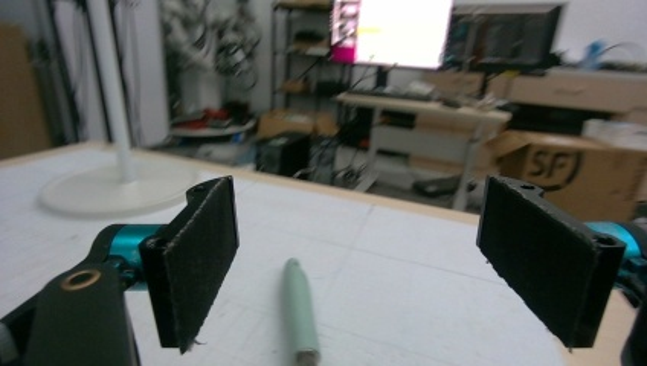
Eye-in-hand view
1. Using depth, how far is the spot at pixel (344, 180) from the spot at pixel (608, 90)? Reply in plain English.
Around 1.77 meters.
2. Is the spot at pixel (307, 191) less than 0.26 meters from the camera?
no
3. How much distance lies between the spot at pixel (421, 86) and the spot at pixel (453, 285), point to point? Reply in plain English.
Estimated: 1.79 meters.
4. Does the spot at pixel (394, 177) sit beyond the 1.3 meters mark from the camera?
yes
5. Is the camera more than 1.1 meters away from the spot at pixel (608, 90)?
yes
6. Of the two, the spot at pixel (421, 86) and the spot at pixel (344, 180), which is closest to the camera? Reply in plain English.
That would be the spot at pixel (421, 86).
